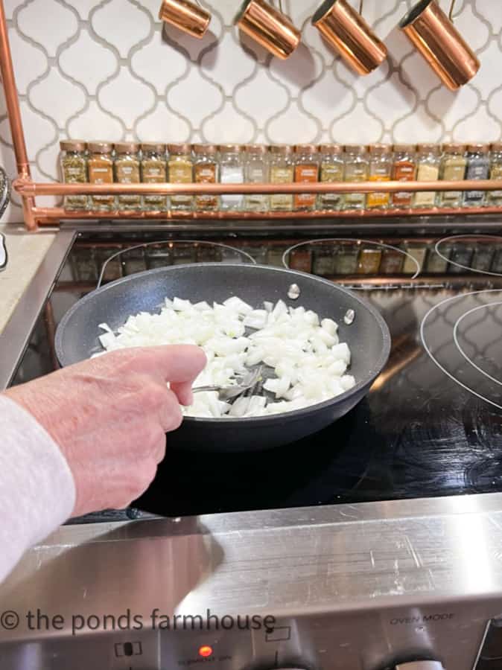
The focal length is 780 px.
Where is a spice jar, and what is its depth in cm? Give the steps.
Pixel: (74, 170)
Edges: (73, 140), (76, 208)
Apparent size = sqrt((76 - 73)^2 + (208 - 140)^2) = 68 px
True size ≈ 8.9 cm
Distance from the camera = focal length * true size / apparent size = 780 * 8.9 / 68 = 102.1 cm
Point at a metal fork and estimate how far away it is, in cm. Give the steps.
Pixel: (235, 388)
Edges: (194, 392), (261, 376)
Apparent size = sqrt((261 - 194)^2 + (392 - 376)^2) = 69 px
True size ≈ 6.1 cm
Distance from the camera = focal length * true size / apparent size = 780 * 6.1 / 69 = 69.0 cm
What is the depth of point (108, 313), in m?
0.774
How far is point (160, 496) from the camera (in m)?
0.599
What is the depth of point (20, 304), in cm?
84.9
